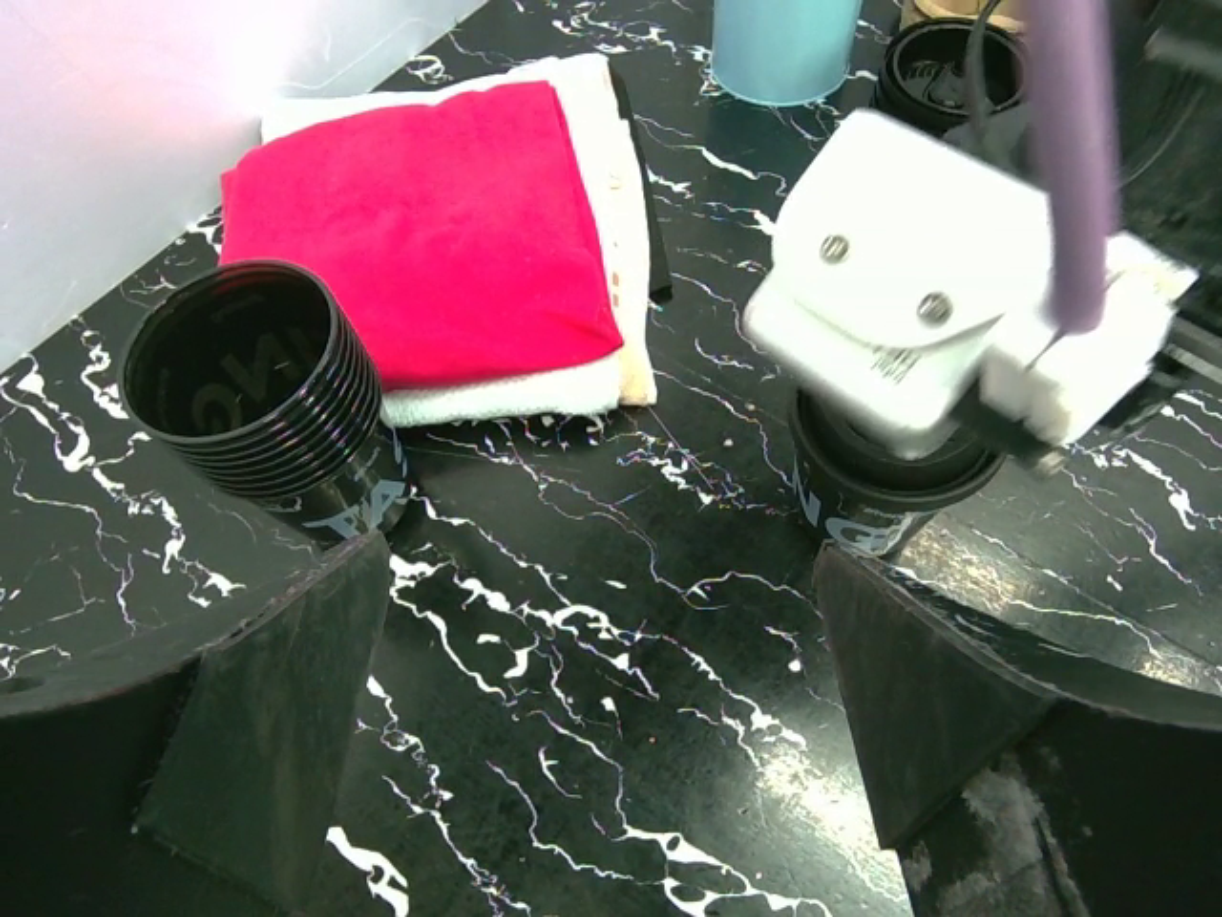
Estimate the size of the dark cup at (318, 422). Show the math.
Physical size ≈ 13.8 cm
Opposite edges: (165, 303), (407, 492)
Apparent size = √((407 − 165)² + (492 − 303)²) = 307 px
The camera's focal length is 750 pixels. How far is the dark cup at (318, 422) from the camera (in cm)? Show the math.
Distance = focal length × physical size / apparent size = 750 × 13.8 / 307 = 33.7 cm
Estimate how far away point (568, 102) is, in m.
0.495
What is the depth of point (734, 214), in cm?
50.1
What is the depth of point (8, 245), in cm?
44.8
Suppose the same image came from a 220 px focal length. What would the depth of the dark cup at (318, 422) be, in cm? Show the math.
Distance = focal length × physical size / apparent size = 220 × 13.8 / 307 = 9.9 cm
